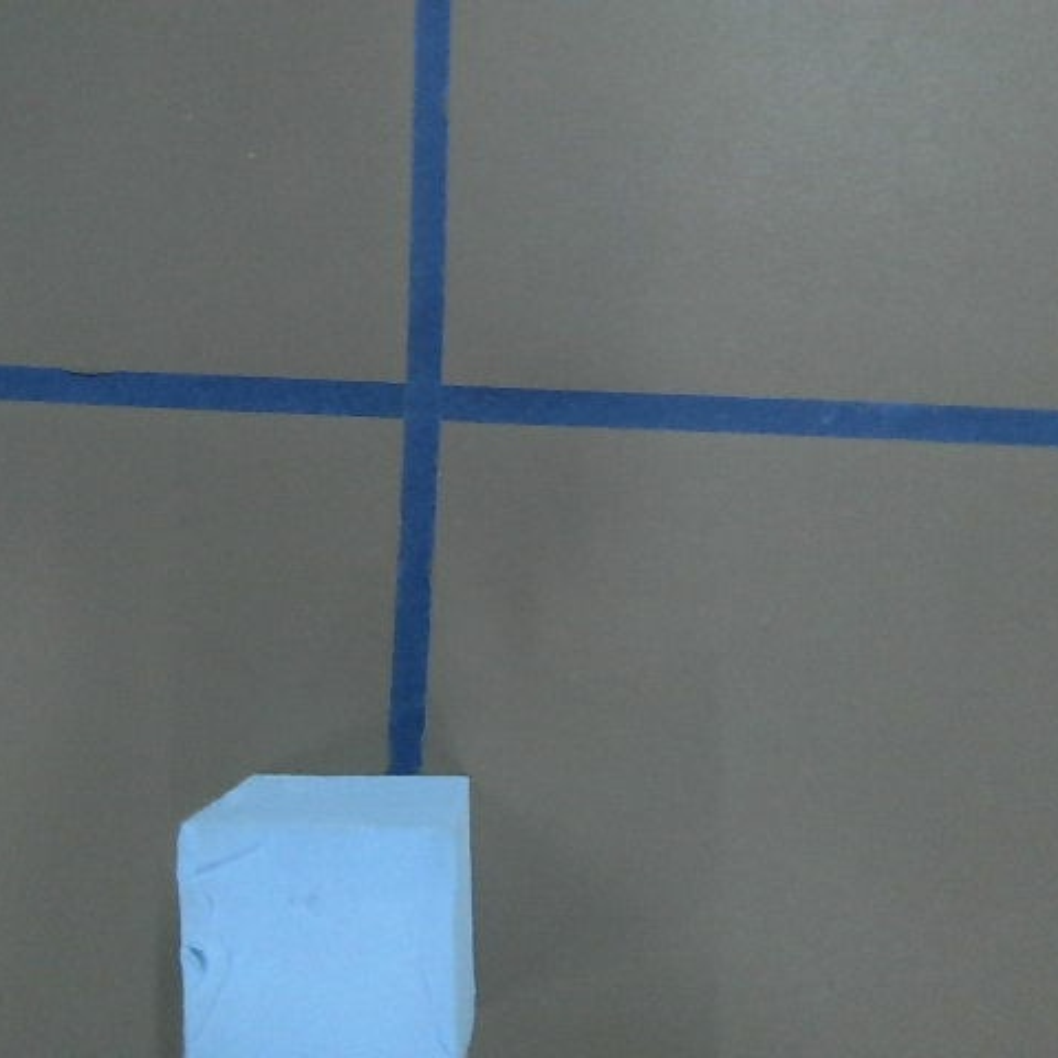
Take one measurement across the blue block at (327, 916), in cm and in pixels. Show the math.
Physical size ~ 6.0 cm
Opposite edges: (181, 916), (470, 916)
Size in the image = 470 - 181 = 289 px
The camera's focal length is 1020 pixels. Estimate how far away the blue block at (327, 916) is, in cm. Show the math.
Depth = focal length * physical size / size in the image = 1020 * 6.0 / 289 = 21.2 cm
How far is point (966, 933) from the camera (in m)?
0.27
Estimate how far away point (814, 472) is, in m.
0.27
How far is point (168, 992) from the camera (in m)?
0.28
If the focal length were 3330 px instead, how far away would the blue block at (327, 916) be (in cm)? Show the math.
Depth = focal length * physical size / size in the image = 3330 * 6.0 / 289 = 69.1 cm
